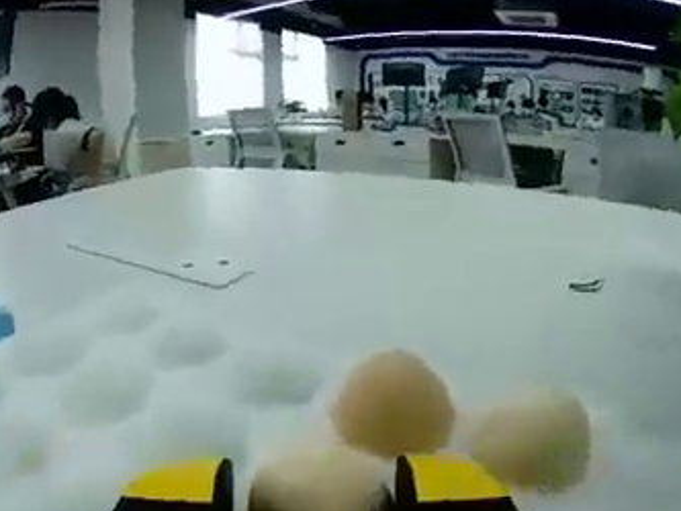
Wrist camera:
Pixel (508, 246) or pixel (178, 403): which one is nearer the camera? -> pixel (178, 403)
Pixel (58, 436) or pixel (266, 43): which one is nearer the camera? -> pixel (58, 436)
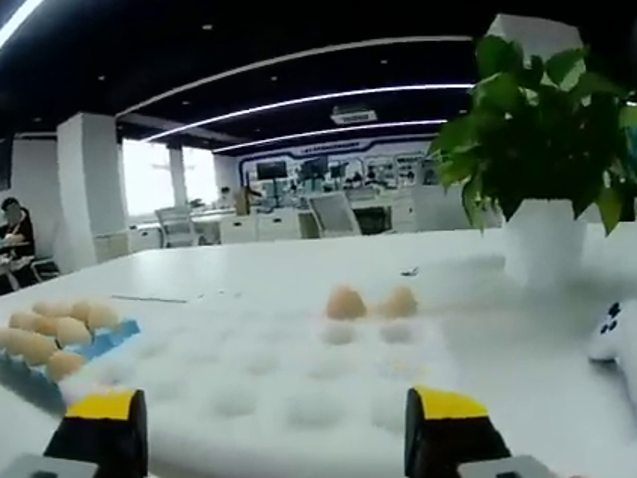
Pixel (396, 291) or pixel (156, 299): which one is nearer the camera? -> pixel (396, 291)
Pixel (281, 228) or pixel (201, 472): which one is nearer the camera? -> pixel (201, 472)
